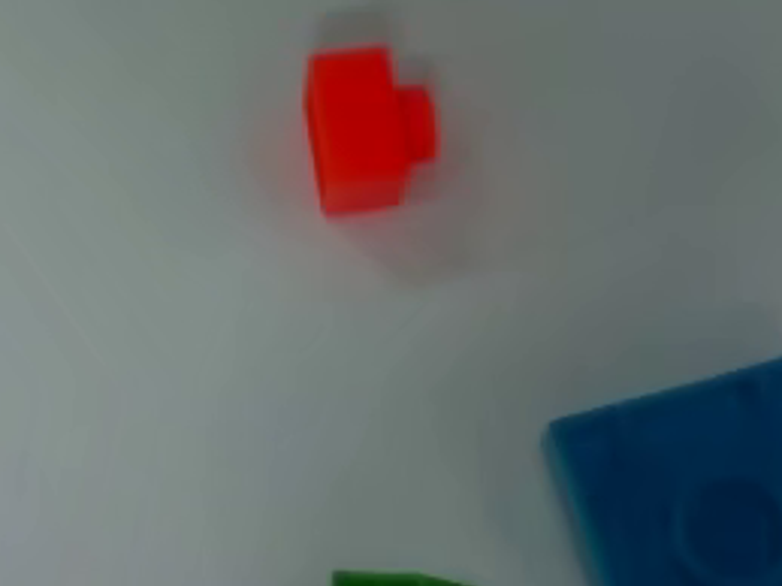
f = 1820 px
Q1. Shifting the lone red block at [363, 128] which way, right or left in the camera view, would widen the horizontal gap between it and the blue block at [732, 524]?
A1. left

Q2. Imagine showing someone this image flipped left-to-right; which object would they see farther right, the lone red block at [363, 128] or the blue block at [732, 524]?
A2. the lone red block

